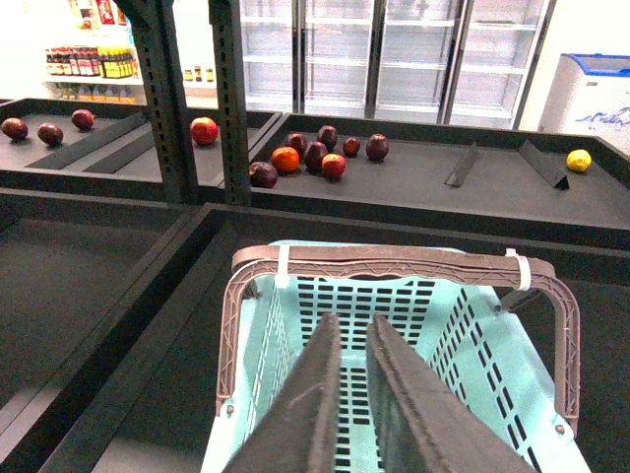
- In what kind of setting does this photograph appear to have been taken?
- It appears to have been taken in a grocery store, beside largely empty dark display shelving.
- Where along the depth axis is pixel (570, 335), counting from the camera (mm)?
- 316 millimetres
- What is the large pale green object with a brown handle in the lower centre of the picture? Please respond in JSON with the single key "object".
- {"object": "basket"}
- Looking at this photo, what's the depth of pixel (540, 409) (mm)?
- 334 millimetres
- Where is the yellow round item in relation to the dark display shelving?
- The yellow round item is on the dark display shelving.
